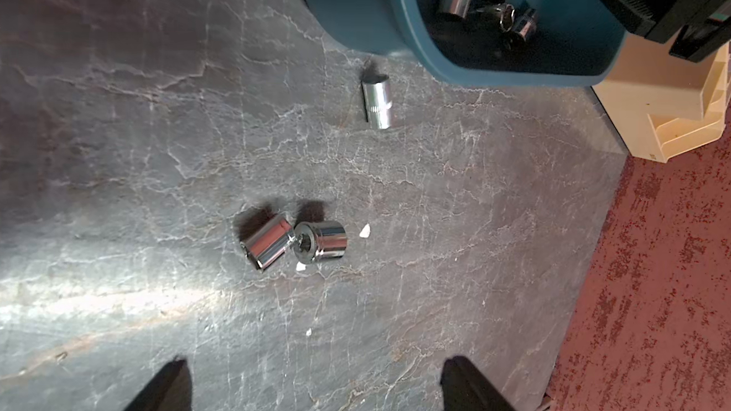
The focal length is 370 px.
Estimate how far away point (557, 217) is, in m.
0.463
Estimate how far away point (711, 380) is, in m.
0.554
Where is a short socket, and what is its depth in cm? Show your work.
Pixel: (267, 245)
Edges: (250, 259), (290, 225)
Size in pixels = √((290 − 250)² + (259 − 225)²) = 52 px
Physical size ≈ 2.2 cm
Distance = focal length × physical size ÷ size in pixels = 370 × 2.2 ÷ 52 = 15.7 cm
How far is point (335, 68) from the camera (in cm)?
18.3
